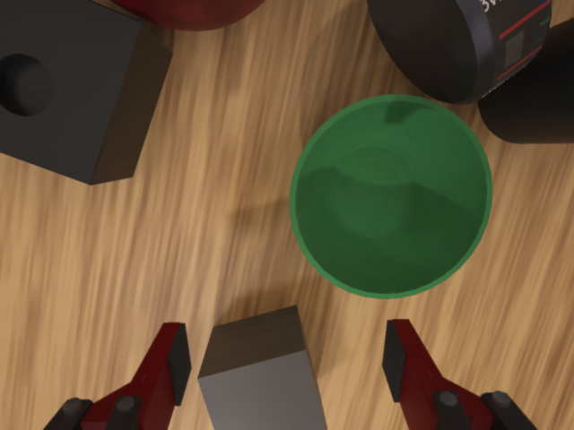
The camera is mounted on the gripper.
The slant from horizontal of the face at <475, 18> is 46 degrees.
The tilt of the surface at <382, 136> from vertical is 47 degrees.
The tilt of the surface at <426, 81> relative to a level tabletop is 90 degrees.
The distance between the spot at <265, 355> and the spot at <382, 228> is 10 centimetres.
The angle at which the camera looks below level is 80 degrees.
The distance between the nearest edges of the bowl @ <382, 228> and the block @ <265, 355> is 3 centimetres.
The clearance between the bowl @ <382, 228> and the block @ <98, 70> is 8 centimetres.
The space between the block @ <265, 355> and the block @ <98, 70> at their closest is 11 centimetres.
